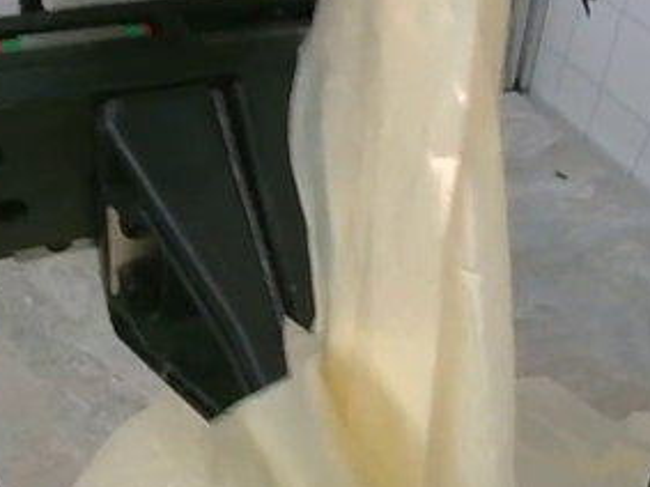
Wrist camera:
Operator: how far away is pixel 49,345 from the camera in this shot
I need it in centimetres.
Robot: roughly 59.0 centimetres
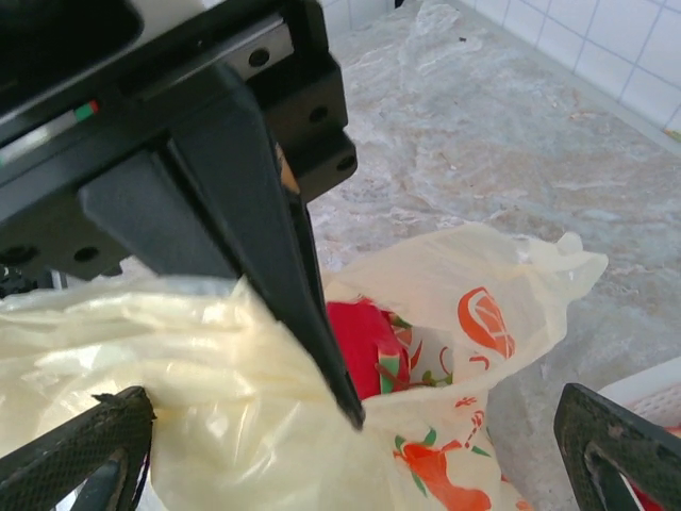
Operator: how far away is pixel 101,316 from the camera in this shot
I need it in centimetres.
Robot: roughly 9.5 centimetres
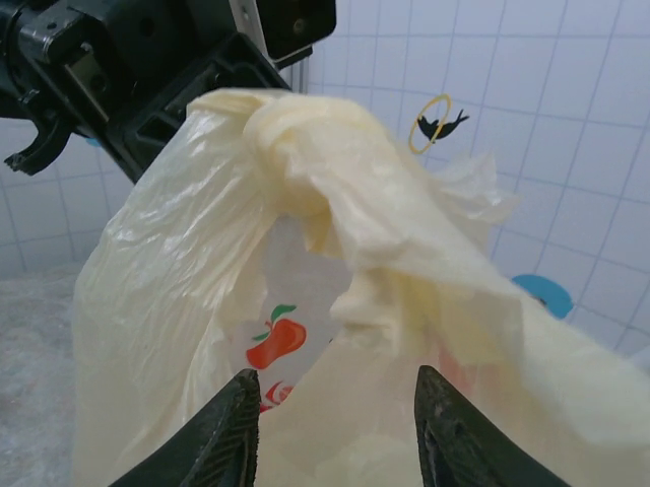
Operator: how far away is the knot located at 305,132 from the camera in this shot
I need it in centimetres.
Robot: roughly 8.6 centimetres
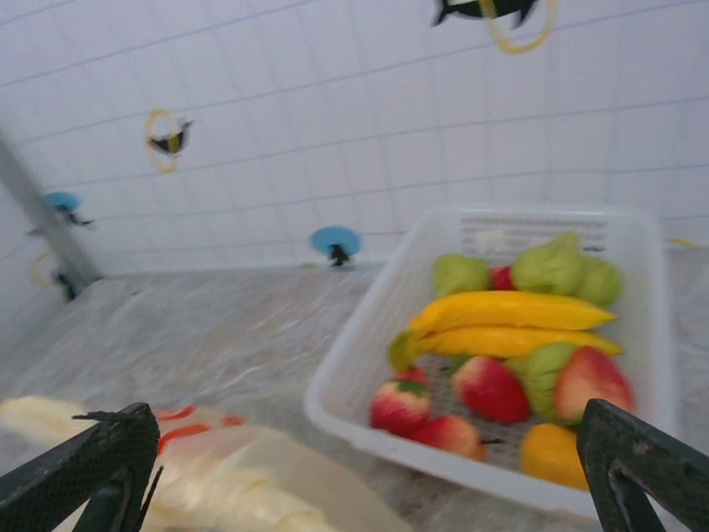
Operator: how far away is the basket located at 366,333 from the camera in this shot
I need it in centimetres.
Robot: roughly 43.3 centimetres
